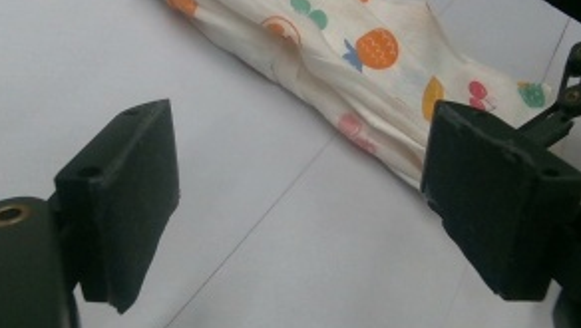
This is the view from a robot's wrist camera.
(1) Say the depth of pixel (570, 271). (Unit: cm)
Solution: 7.7
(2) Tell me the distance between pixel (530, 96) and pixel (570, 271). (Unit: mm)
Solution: 280
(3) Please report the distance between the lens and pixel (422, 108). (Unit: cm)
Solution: 26.3
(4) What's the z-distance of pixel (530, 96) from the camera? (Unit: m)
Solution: 0.319
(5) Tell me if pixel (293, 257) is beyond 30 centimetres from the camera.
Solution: No.
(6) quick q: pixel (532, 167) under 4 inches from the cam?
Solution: Yes.
